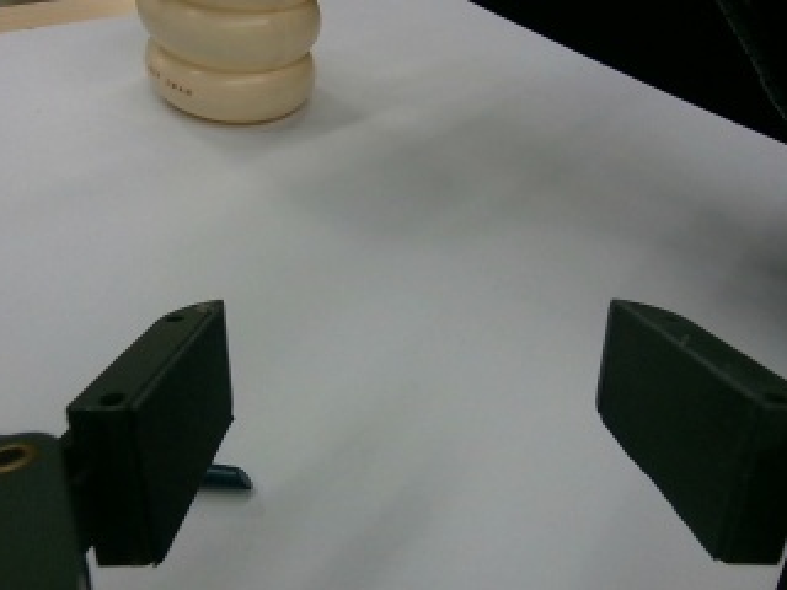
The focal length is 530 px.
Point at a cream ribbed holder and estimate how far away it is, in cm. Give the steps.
Pixel: (229, 67)
Edge pixels: (146, 61), (311, 61)
Apparent size = 311 - 146 = 165 px
True size ≈ 9.3 cm
Distance = focal length · true size / apparent size = 530 · 9.3 / 165 = 29.9 cm
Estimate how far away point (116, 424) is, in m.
0.07
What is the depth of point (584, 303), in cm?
26.2
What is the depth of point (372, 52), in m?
0.42
